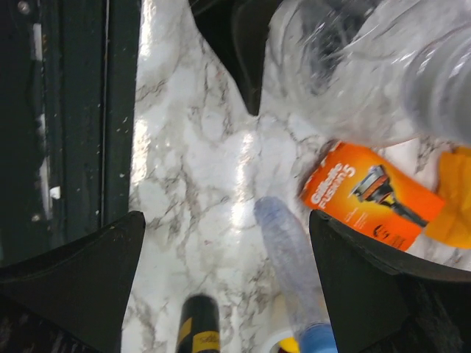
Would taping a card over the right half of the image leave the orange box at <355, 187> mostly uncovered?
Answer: no
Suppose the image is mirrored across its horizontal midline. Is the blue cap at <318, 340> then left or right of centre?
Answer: right
